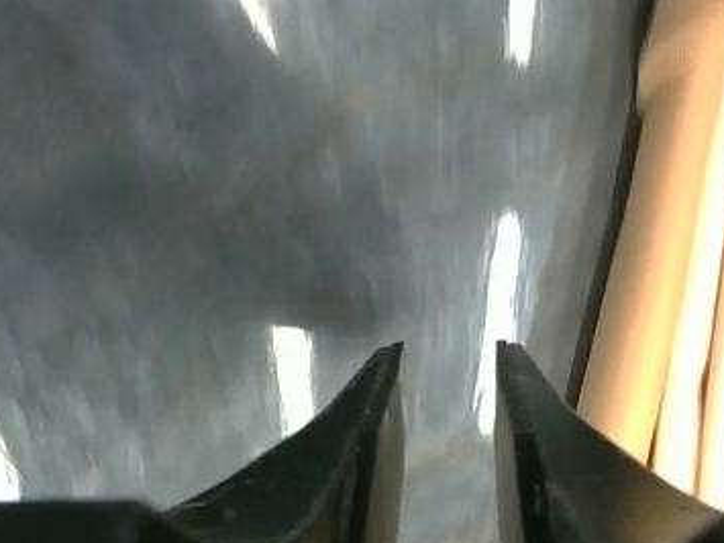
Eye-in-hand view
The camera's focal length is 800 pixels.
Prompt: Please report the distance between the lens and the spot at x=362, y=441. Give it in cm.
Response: Looks like 9.9cm.

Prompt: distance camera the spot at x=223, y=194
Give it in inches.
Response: The depth is 5.0in.

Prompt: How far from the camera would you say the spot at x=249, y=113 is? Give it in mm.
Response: 121mm or so.

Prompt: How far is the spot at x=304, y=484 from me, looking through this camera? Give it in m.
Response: It's roughly 0.085m from the lens.

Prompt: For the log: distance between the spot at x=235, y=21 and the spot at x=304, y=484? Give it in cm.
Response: About 6.4cm.

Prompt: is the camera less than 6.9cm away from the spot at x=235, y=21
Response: No

